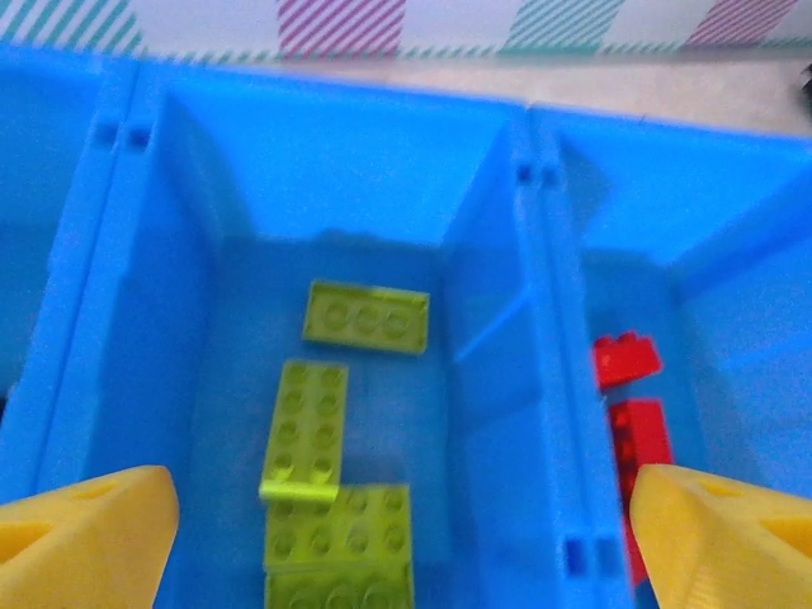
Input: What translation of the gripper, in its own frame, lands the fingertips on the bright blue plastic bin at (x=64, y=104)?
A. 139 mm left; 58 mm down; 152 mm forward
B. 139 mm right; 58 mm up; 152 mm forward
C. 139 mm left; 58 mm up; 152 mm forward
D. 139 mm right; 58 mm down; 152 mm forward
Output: C
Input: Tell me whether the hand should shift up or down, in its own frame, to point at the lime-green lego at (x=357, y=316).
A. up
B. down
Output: B
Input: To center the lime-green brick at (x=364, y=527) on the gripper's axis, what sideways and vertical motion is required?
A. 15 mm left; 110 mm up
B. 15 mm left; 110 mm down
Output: B
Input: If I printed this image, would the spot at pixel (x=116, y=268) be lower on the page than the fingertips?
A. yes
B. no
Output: B
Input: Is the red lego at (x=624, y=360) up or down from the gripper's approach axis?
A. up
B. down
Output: B
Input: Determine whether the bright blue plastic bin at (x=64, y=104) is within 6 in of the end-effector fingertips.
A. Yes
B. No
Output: B
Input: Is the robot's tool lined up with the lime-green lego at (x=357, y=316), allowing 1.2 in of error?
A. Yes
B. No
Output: B
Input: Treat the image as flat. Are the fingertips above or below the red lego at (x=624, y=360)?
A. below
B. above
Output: A
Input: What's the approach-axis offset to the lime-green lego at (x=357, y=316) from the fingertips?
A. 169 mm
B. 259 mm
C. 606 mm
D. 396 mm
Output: A
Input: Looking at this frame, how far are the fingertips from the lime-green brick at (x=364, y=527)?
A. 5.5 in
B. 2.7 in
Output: A
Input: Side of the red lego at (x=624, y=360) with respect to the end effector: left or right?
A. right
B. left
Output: A
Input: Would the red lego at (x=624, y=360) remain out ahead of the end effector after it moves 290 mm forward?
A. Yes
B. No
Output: B
